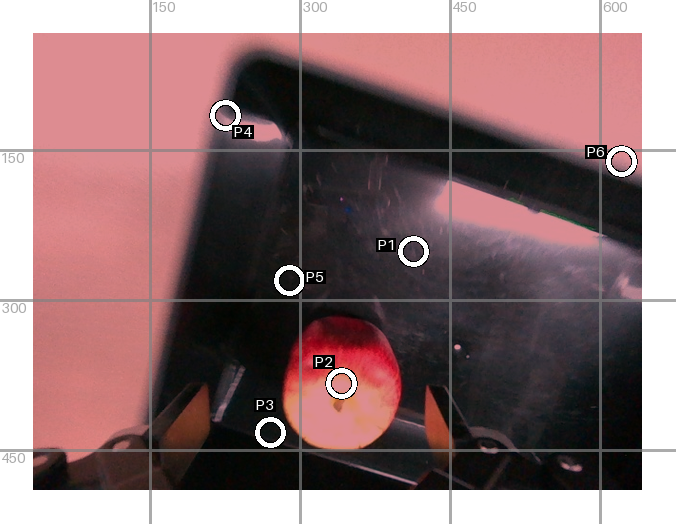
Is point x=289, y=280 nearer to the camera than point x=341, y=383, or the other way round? point x=341, y=383
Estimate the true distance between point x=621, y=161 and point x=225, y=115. about 23.6 cm
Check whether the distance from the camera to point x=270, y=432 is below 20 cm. no
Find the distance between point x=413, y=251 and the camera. about 24.1 cm
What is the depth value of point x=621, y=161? about 22.7 cm
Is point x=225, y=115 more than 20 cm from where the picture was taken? no
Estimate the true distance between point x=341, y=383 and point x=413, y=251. about 10.0 cm
